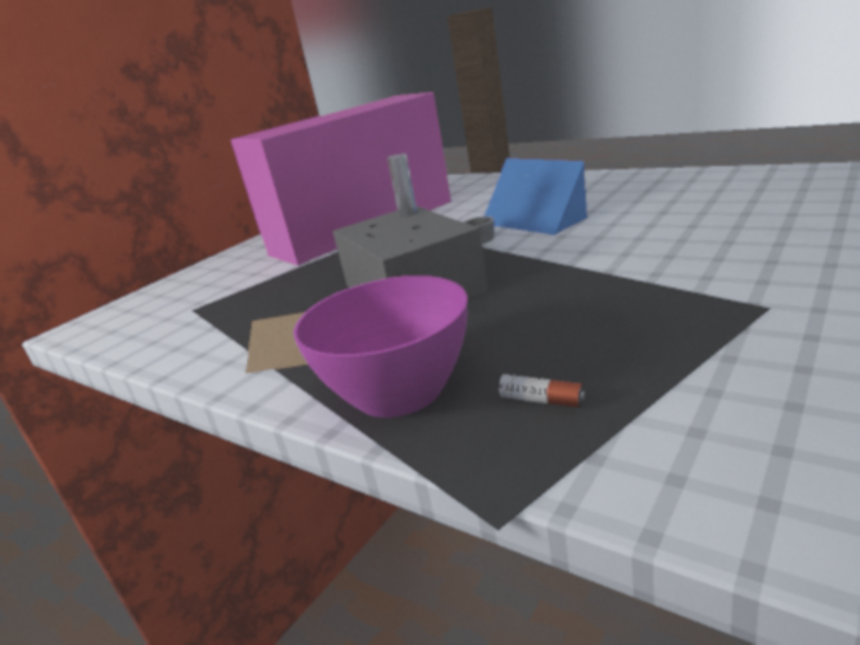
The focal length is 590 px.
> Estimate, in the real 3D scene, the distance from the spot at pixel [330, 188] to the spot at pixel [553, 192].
25.9 cm
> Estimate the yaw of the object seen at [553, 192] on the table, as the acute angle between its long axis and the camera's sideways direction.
50°
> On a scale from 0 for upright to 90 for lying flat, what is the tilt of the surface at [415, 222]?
87°
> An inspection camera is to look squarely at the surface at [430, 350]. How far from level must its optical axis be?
11°
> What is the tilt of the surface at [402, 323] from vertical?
25°
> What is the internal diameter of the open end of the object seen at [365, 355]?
10.8 cm
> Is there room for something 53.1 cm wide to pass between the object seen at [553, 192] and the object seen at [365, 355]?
no
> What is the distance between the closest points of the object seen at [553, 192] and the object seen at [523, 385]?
29.4 cm
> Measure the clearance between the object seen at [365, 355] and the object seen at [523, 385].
3.0 cm
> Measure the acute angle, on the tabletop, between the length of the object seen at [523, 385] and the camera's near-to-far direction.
57°
